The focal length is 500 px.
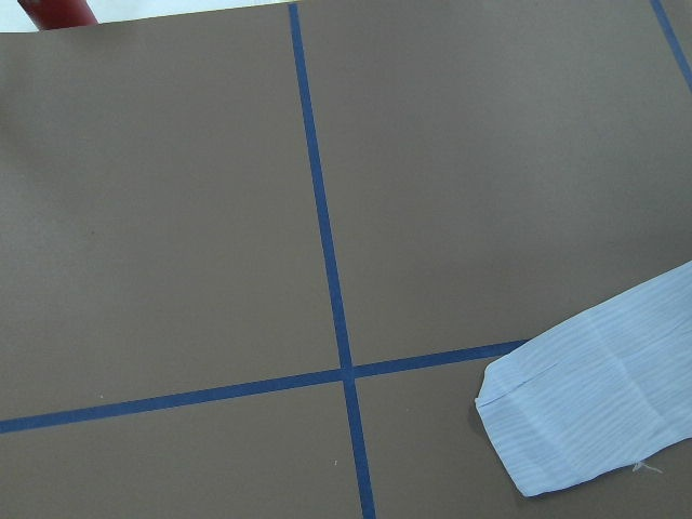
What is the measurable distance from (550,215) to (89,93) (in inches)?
18.53

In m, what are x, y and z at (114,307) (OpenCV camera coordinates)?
(-0.203, 0.039, 0.438)

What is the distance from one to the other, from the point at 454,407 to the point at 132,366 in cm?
27.2

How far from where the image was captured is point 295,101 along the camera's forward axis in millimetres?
508

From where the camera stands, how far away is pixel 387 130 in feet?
1.64

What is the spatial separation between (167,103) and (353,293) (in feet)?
0.89

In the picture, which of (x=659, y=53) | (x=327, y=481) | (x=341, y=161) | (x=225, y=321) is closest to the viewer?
(x=327, y=481)

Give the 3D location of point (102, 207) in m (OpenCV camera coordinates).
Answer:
(-0.227, -0.052, 0.468)

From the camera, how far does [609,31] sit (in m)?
0.54

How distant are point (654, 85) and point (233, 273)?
46.9 cm

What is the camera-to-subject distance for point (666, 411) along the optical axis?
1.371ft

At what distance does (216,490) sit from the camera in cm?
39.4

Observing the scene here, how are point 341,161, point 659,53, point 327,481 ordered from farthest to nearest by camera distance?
point 659,53 > point 341,161 > point 327,481

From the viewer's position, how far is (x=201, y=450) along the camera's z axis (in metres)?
0.40

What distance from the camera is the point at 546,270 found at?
45.6 cm

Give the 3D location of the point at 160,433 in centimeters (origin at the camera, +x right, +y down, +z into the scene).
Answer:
(-15.0, 13.8, 40.6)

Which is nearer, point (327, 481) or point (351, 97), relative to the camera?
point (327, 481)

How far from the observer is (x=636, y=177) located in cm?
48.7

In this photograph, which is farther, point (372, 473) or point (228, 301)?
point (228, 301)

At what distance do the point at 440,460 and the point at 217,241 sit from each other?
0.879ft

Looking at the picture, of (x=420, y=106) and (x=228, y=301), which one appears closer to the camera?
(x=228, y=301)

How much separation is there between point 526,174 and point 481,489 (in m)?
0.29

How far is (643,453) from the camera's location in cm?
40.7
